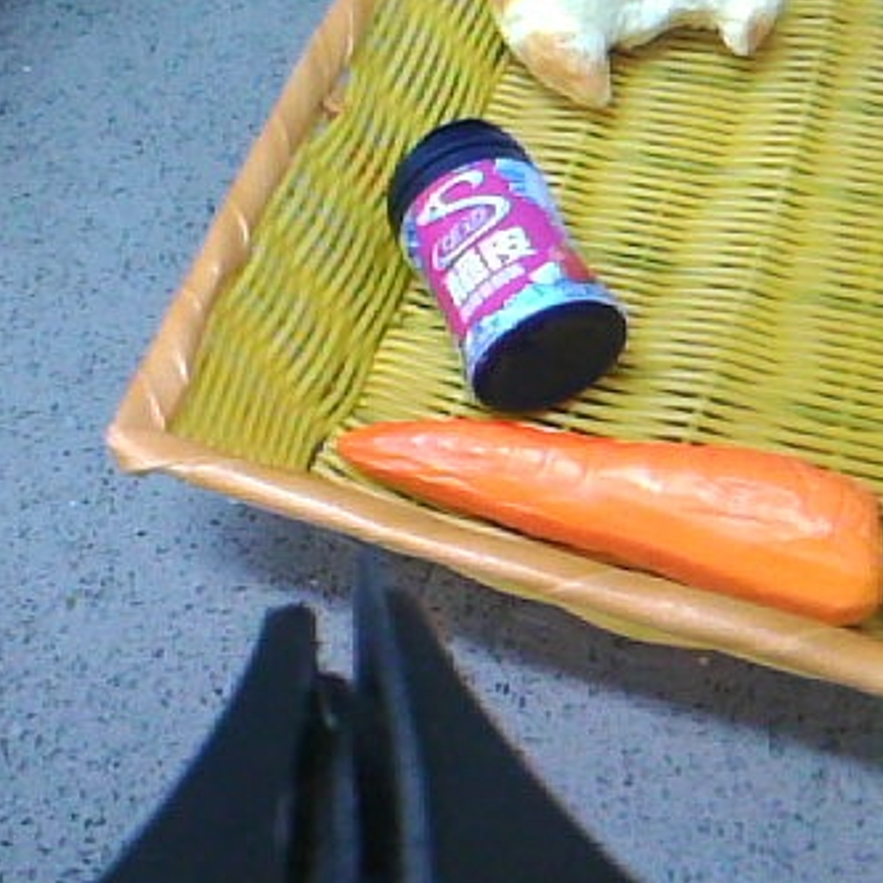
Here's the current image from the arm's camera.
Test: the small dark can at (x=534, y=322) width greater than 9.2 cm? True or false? False.
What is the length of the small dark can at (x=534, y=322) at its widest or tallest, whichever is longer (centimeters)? 8.8 cm.
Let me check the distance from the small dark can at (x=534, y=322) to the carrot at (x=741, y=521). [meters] 0.073 m.
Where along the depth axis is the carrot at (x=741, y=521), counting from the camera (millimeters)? 319 mm.
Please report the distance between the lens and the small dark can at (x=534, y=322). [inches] 13.7 in.
